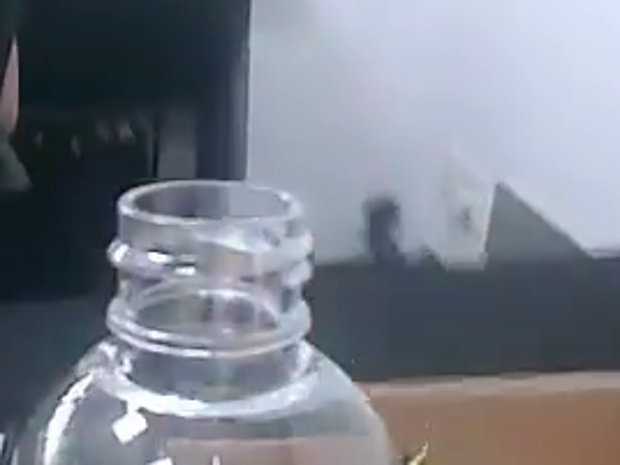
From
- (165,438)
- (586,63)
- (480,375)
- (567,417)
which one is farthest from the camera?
(586,63)

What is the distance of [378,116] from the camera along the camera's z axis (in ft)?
5.255

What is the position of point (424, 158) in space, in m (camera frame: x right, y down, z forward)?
(0.158, -0.103, 1.532)

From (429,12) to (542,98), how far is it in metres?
0.288

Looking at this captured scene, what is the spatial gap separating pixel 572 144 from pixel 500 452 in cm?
88.5

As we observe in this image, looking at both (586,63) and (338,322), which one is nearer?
(338,322)

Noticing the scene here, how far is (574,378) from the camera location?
358 mm

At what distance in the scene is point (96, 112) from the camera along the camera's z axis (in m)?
1.617

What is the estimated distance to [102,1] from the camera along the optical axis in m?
1.545

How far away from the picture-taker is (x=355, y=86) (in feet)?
5.307

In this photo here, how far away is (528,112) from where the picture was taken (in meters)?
1.272

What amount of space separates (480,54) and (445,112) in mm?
121

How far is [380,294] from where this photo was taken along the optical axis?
0.522 m

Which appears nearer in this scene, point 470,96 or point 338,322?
point 338,322

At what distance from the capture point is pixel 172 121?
1.664 m

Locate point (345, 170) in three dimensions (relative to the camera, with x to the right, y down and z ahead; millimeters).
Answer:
(54, -97, 1669)

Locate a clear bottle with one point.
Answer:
(209, 359)

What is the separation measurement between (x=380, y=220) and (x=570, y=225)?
1.533 feet
